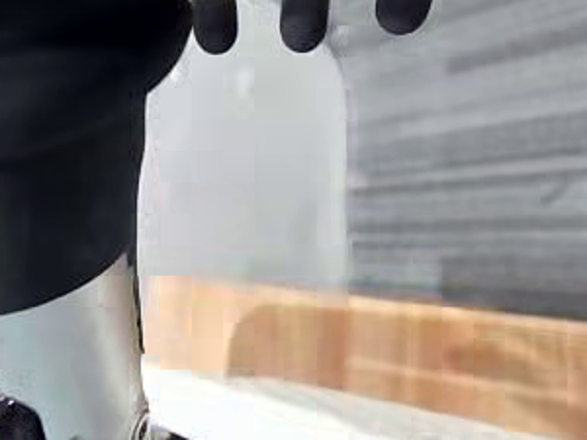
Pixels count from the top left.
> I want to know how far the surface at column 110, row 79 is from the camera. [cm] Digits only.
5.1
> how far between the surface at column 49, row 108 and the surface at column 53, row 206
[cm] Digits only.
1.0
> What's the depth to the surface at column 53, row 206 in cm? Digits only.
5.3
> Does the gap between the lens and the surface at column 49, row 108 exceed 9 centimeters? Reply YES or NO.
NO.
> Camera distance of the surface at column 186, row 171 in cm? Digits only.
62.3
